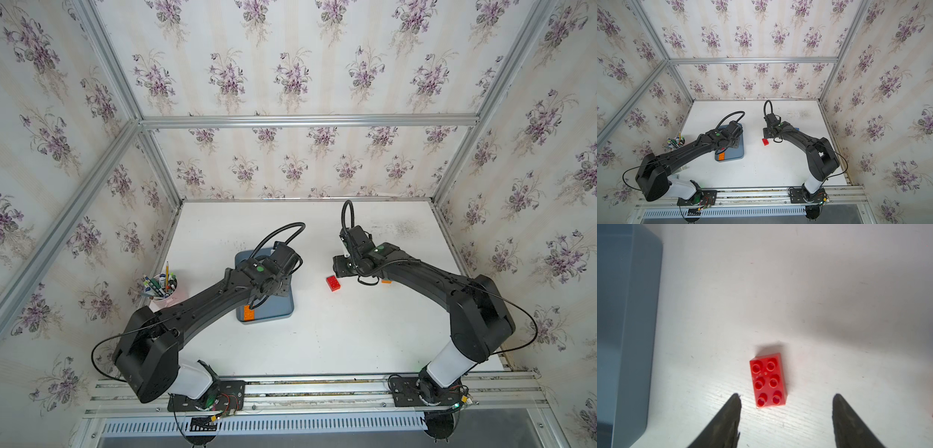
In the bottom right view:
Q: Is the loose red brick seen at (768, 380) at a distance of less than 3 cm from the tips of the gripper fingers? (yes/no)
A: No.
